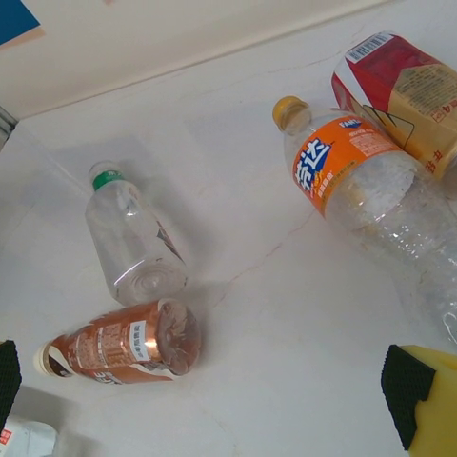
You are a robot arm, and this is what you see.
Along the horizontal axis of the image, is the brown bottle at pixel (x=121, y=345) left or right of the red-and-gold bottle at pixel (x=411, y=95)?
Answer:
left
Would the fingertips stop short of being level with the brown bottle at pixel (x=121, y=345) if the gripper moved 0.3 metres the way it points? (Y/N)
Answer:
N
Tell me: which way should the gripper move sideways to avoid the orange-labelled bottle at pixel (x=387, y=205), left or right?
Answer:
left
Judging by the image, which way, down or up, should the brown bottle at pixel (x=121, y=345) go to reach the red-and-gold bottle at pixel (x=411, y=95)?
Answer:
up
